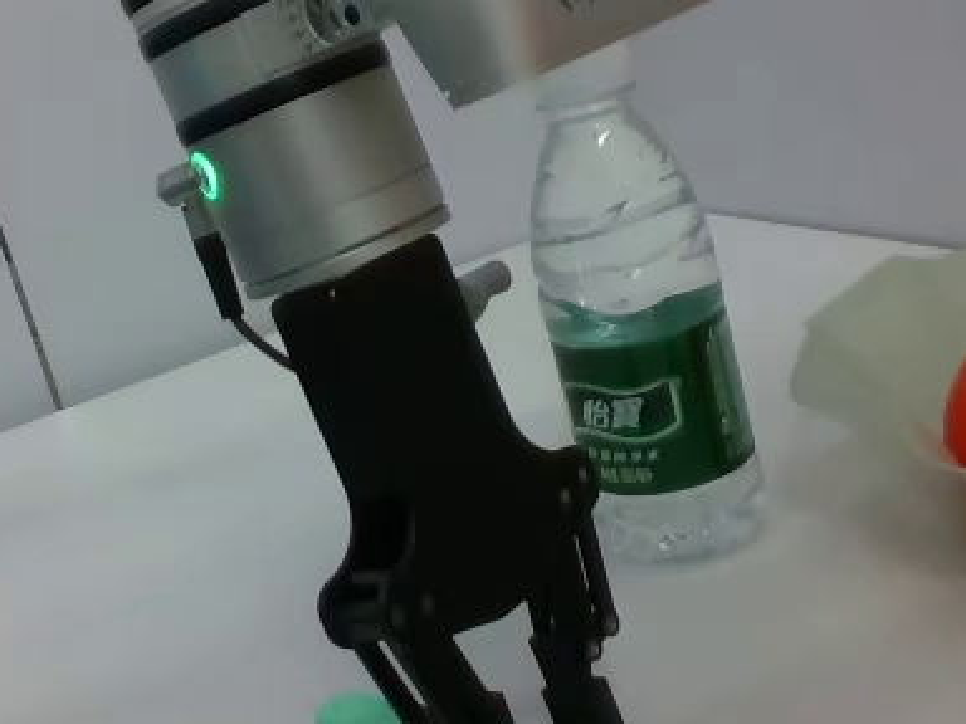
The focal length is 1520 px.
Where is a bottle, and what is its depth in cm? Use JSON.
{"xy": [622, 250], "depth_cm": 48.8}
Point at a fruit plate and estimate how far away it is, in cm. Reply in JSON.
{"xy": [891, 340], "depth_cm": 55.3}
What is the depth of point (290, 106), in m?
0.355
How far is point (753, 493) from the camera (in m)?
0.519
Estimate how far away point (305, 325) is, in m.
0.366
